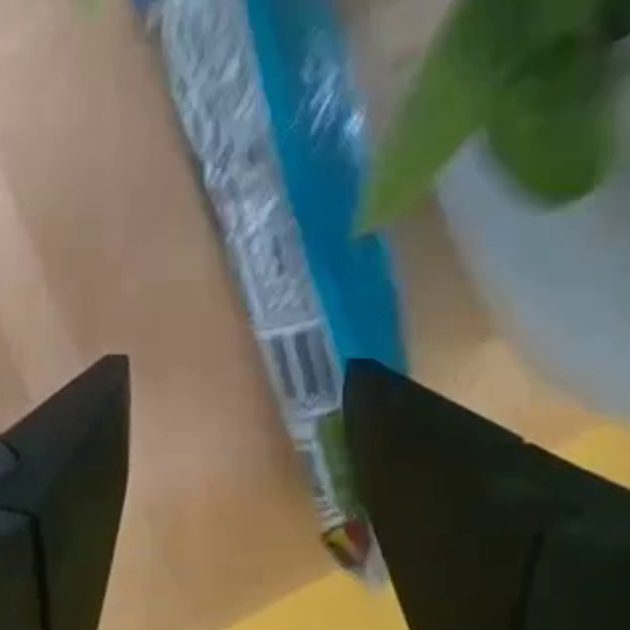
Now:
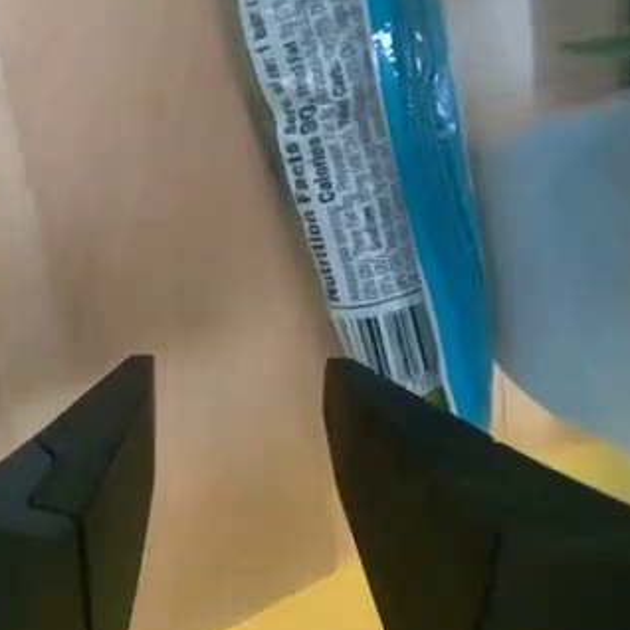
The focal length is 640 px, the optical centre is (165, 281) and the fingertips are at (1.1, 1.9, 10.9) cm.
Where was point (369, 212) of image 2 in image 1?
[277, 241]
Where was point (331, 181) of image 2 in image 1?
[246, 215]
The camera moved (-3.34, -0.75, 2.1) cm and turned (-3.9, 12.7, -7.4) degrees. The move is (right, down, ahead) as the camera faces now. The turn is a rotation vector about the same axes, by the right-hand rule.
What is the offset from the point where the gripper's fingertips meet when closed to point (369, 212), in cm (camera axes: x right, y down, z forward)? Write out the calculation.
In image 1: (277, 241)
Lens distortion: small
Without the rotation = (277, 241) rotated by (3.9, -12.7, 7.4) degrees = (142, 203)
Shift in x = 142 - 369 = -227 px
Pixels from centre = 142 - 165 = -23 px
Depth = (focal length * move right - pixels from centre * move ahead) / shift = (640 * (-3.34) - (-23) * 2.1) / (-227) = (-2137.6 - (-48.3)) / (-227) = -2089.3 / (-227) = 9.2 cm
Right of the camera = (x - centre x) * depth / focal length = (369 - 165) * 9.2 / 640 = 2.9 cm
Down from the camera = (y - centre y) * depth / focal length = (212 - 281) * 9.2 / 640 = -1.0 cm
Offset = (right, down, depth) - fingertips = (2.9, -1.0, 9.2) - (1.1, 1.9, 10.9) = (1.8, -2.9, -1.7) cm
Between the fingers? no
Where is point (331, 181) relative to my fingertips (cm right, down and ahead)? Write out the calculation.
In image 1: (246, 215)
Lens distortion: small
Without the rotation = (246, 215) rotated by (3.9, -12.7, 7.4) degrees = (115, 173)
Shift in x = 115 - 331 = -216 px
Pixels from centre = 115 - 165 = -50 px
Depth = (focal length * move right - pixels from centre * move ahead) / shift = (640 * (-3.34) - (-50) * 2.1) / (-216) = (-2137.6 - (-105)) / (-216) = -2032.6 / (-216) = 9.4 cm
Right of the camera = (x - centre x) * depth / focal length = (331 - 165) * 9.4 / 640 = 2.4 cm
Down from the camera = (y - centre y) * depth / focal length = (181 - 281) * 9.4 / 640 = -1.5 cm
Offset = (right, down, depth) - fingertips = (2.4, -1.5, 9.4) - (1.1, 1.9, 10.9) = (1.3, -3.4, -1.5) cm
Between the fingers? no
